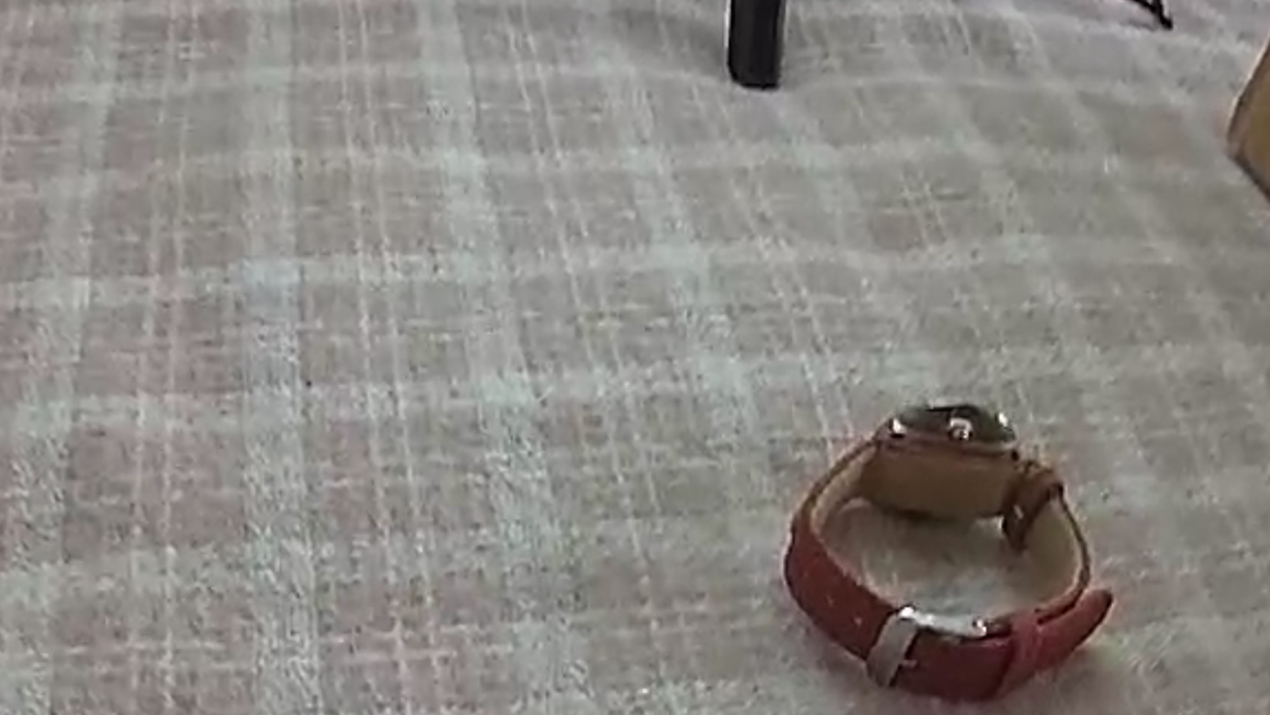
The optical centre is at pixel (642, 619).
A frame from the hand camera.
Query: How is the red-strapped watch positioned relative to the camera? Give its x, y, z in centimetres, where the axes are x right, y up, z backward.
Result: (5.7, 1.5, -27.3)
